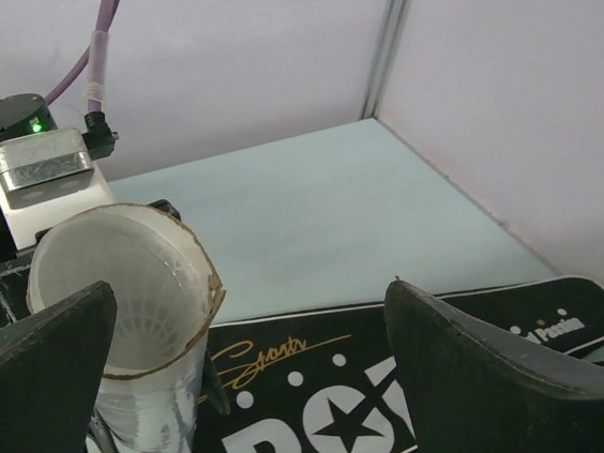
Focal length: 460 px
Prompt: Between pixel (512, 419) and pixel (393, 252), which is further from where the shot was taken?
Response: Looking at pixel (393, 252) and pixel (512, 419), the one further back is pixel (393, 252).

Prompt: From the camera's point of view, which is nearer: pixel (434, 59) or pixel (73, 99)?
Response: Looking at pixel (434, 59) and pixel (73, 99), the camera sits closer to pixel (73, 99).

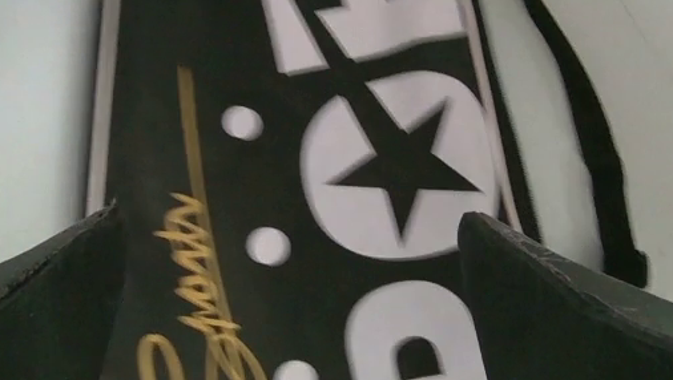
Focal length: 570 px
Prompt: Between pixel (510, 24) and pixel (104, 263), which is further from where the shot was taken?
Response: Looking at pixel (104, 263) and pixel (510, 24), the one further back is pixel (510, 24).

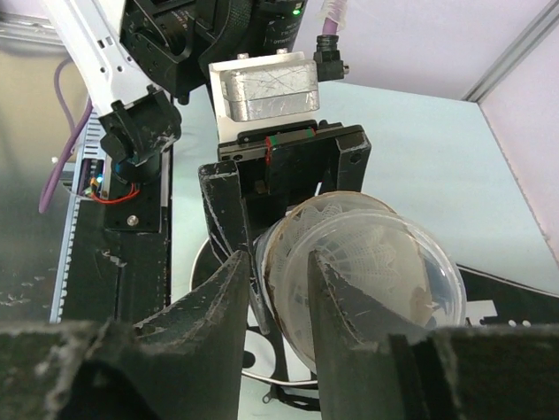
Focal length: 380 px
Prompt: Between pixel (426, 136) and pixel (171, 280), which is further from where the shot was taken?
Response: Looking at pixel (171, 280) and pixel (426, 136), the one further back is pixel (426, 136).

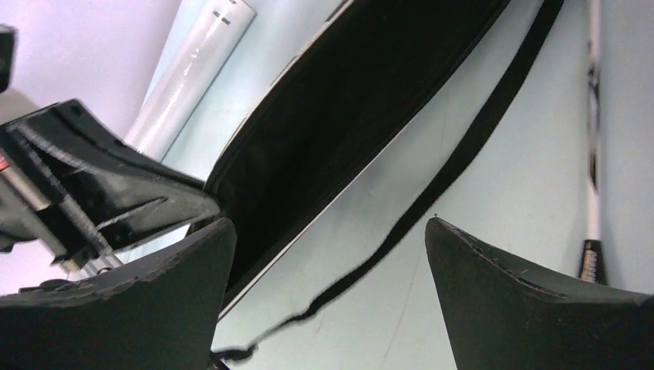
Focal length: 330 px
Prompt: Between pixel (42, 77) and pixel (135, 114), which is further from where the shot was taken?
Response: Looking at pixel (135, 114) and pixel (42, 77), the one further back is pixel (135, 114).

